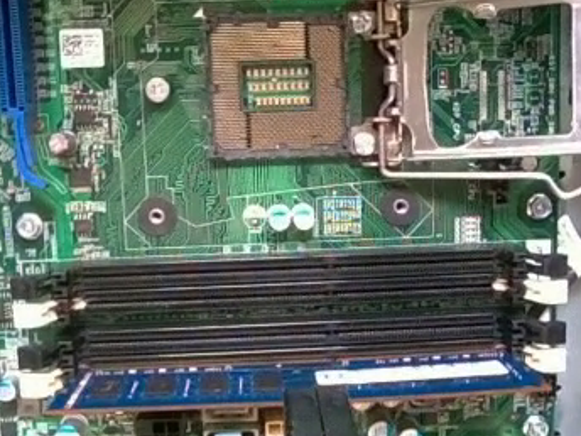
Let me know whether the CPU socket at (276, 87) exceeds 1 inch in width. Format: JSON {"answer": true}
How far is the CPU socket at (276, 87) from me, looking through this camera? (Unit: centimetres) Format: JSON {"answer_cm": 20.1}
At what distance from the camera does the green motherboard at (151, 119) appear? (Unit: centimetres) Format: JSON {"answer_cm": 20.2}
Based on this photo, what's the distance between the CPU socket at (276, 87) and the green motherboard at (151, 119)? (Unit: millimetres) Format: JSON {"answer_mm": 39}
